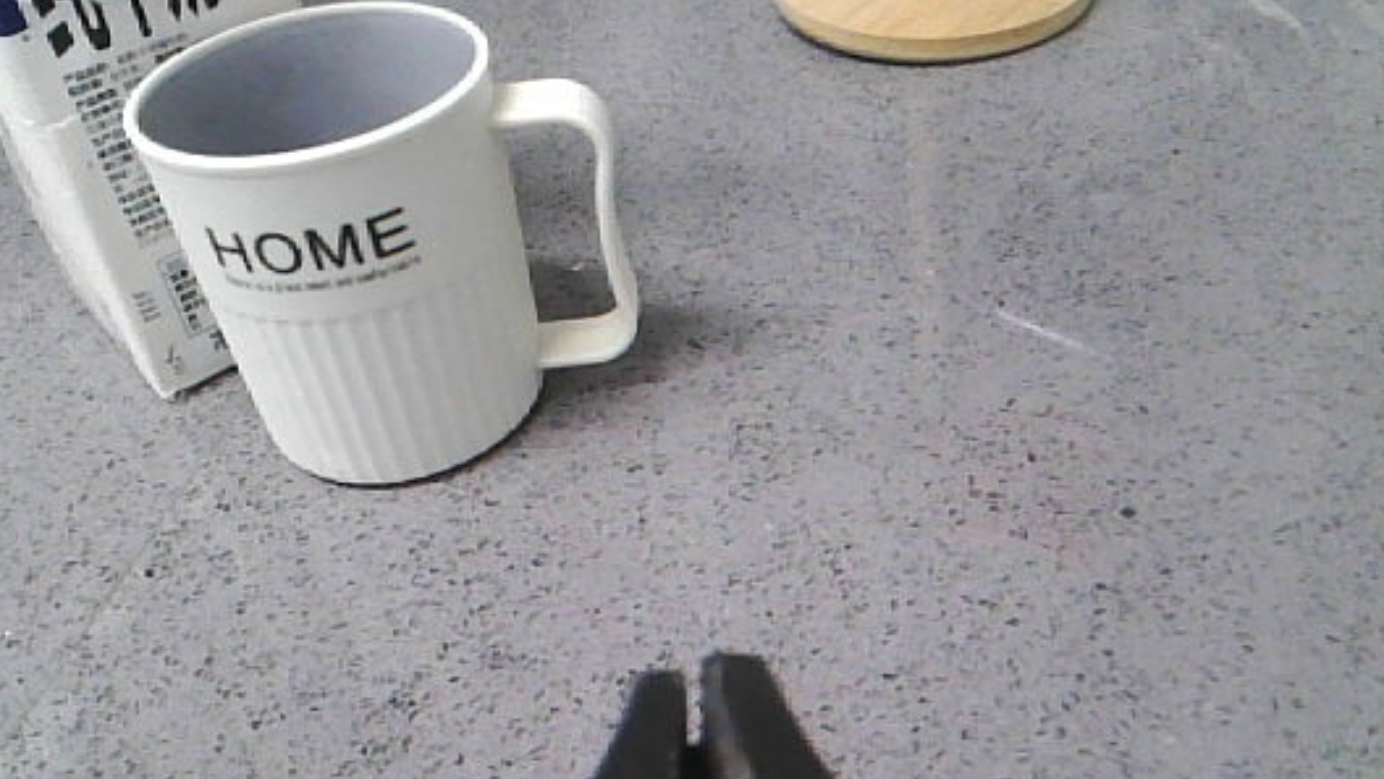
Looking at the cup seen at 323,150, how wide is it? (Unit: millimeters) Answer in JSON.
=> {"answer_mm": 102}
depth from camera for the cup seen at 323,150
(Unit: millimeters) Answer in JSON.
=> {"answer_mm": 269}
